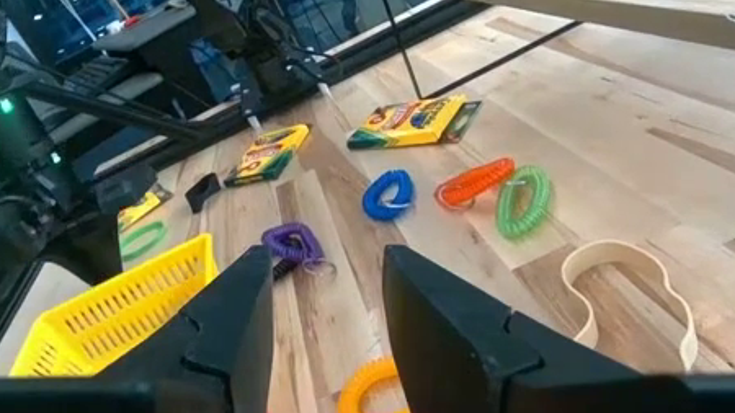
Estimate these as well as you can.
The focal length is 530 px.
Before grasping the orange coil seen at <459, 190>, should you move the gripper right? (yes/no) Yes.
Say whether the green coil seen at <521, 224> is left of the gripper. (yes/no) No.
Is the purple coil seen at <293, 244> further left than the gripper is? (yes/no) Yes.
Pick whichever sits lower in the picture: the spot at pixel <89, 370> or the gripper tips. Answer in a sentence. In the picture, the spot at pixel <89, 370> appears lower than the gripper tips.
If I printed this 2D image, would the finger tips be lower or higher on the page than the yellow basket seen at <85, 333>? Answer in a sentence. In the 2D image, the finger tips appear higher than the yellow basket seen at <85, 333>.
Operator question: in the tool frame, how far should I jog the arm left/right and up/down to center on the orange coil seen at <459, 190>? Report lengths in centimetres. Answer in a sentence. Aligning the claw with the orange coil seen at <459, 190> in the end effector's frame takes 11.0 cm right and 8.9 cm down.
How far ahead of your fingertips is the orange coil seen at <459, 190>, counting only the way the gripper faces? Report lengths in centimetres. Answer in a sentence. Along the tool axis, the orange coil seen at <459, 190> sits beyond the tool tip by 25.9 cm.
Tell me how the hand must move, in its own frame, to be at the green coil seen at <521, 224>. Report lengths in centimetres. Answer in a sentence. Measured from the fingertips in the end effector's frame, the green coil seen at <521, 224> lies 13.1 cm right, 8.7 cm down and 19.9 cm forward.
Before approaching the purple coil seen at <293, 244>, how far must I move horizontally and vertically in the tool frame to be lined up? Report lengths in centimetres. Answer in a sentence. Aligning the claw with the purple coil seen at <293, 244> in the gripper's frame takes 1.0 cm left and 14.3 cm down.
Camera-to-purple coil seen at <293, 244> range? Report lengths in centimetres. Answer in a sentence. From the lens, the purple coil seen at <293, 244> is about 42.0 cm away.
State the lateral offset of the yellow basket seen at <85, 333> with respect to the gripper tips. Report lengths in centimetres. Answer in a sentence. Measured left/right from the fingertips, the yellow basket sits 17.0 cm left.
